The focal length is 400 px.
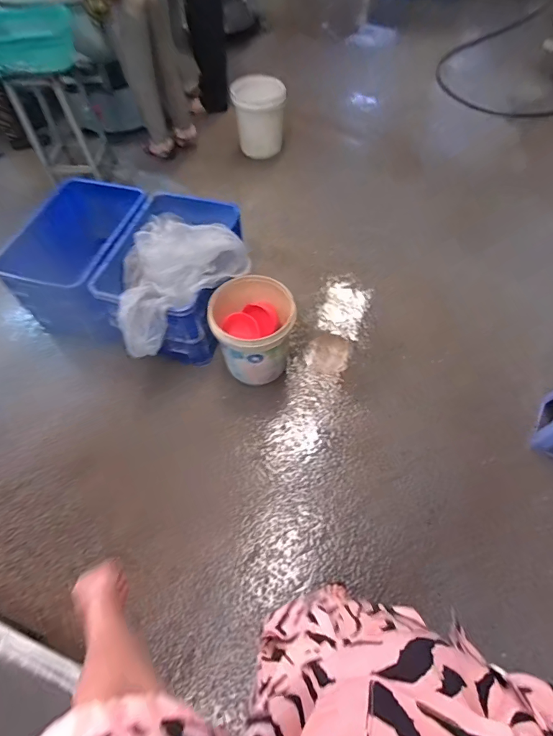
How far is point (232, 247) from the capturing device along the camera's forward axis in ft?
4.815

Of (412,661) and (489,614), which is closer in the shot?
(412,661)

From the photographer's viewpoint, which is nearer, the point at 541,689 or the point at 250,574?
the point at 541,689

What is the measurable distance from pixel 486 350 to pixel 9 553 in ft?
7.162

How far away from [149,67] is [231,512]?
224.4 centimetres

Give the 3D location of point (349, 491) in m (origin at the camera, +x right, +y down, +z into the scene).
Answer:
(0.257, 0.434, 1.391)

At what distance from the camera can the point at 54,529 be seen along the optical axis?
1344 millimetres

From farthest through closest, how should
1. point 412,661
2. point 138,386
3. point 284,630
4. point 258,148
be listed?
1. point 258,148
2. point 138,386
3. point 284,630
4. point 412,661

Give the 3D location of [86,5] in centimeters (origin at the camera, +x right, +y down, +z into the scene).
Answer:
(-93.8, -179.4, 195.4)

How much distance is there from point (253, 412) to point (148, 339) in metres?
0.493

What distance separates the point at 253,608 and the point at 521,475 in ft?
3.424

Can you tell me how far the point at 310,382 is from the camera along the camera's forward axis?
5.271 ft

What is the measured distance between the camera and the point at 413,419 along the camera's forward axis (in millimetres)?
1555

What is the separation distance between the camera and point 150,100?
2233mm

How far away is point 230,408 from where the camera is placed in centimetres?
161.0

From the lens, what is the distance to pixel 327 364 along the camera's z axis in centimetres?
167.6

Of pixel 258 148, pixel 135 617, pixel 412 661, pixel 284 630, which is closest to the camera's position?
pixel 412 661

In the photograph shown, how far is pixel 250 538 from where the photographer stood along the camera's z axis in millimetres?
1314

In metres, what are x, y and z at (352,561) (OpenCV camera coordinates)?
(0.246, 0.627, 1.277)

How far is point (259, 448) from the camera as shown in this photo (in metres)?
1.482

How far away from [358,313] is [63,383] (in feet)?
4.365

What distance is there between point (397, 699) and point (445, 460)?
4.721 feet

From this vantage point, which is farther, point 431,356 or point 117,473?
point 431,356
